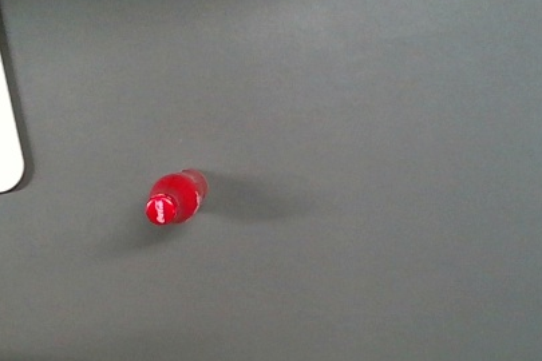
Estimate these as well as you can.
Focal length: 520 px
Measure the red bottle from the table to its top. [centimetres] 16.3 centimeters
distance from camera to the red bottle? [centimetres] 48.6 centimeters
